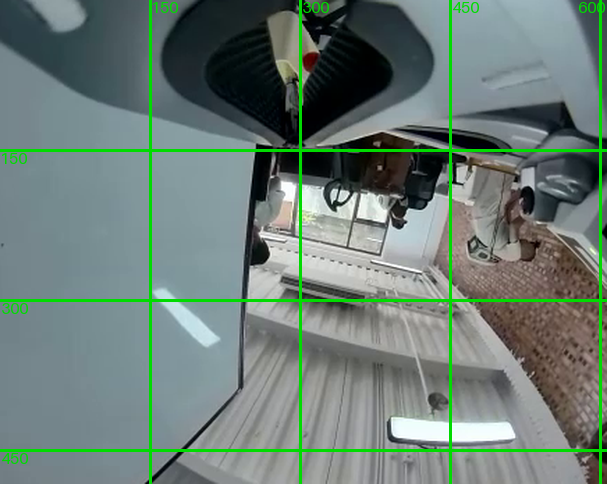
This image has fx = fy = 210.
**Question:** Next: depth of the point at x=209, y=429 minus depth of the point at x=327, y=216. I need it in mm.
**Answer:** -3178 mm.

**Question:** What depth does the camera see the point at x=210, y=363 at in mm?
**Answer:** 386 mm.

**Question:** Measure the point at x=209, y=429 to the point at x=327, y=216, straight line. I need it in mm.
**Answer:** 3941 mm.

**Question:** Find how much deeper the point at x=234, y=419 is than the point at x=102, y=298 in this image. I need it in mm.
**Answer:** 1165 mm.

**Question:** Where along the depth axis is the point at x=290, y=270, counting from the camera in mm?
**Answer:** 3499 mm.

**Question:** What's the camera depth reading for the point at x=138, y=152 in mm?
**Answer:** 175 mm.

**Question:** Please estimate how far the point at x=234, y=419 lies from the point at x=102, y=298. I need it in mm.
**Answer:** 1831 mm.

